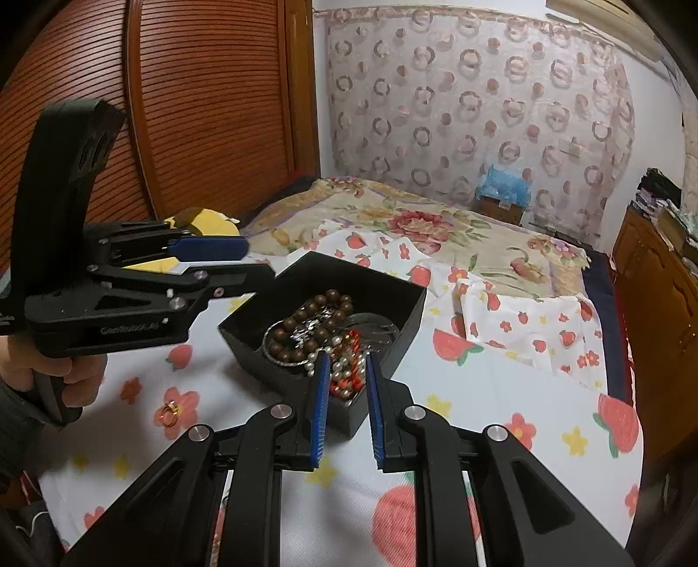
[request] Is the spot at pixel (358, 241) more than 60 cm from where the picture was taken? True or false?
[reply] true
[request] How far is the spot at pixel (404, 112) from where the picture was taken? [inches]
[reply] Depth: 62.6 in.
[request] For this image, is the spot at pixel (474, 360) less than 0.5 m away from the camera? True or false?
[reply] true
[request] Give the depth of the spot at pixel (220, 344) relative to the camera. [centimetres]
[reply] It's roughly 25.9 cm from the lens.
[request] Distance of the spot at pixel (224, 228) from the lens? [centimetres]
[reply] About 66.0 cm from the camera.
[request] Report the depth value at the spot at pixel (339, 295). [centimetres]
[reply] 27.7 cm from the camera.
